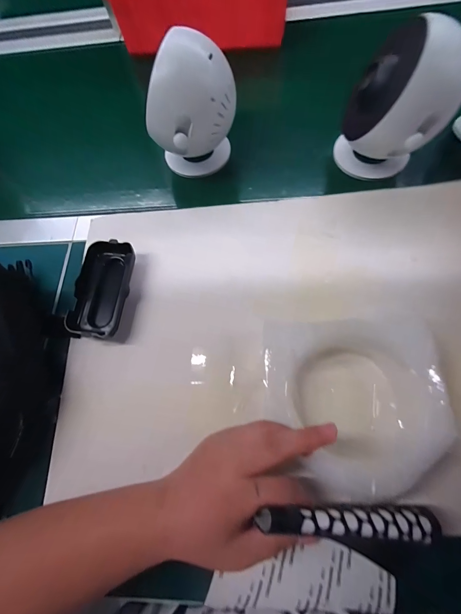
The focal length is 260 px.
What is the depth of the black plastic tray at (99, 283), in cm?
29.5
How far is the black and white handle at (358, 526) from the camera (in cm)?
17.2
